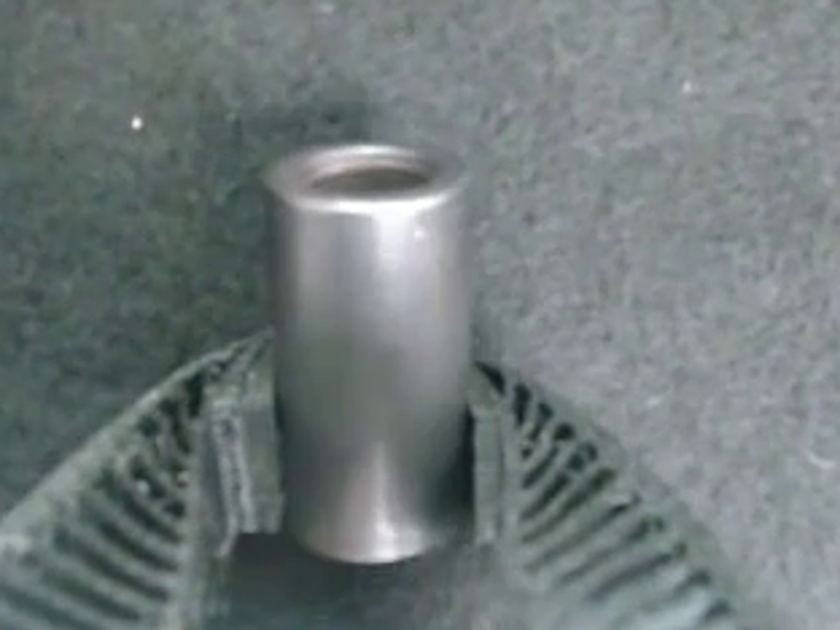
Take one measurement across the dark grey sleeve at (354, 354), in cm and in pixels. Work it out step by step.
Actual size: about 1.8 cm
Edge pixels: (276, 358), (472, 349)
Size in the image = sqrt((472 - 276)^2 + (358 - 349)^2) = 196 px
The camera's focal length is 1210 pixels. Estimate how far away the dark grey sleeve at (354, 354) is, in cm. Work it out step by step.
Depth = focal length * actual size / size in the image = 1210 * 1.8 / 196 = 11.1 cm
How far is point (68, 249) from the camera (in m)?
0.13
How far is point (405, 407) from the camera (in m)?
0.11
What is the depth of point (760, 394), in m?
0.13
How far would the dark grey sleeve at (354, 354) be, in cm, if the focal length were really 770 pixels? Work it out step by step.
Depth = focal length * actual size / size in the image = 770 * 1.8 / 196 = 7.1 cm
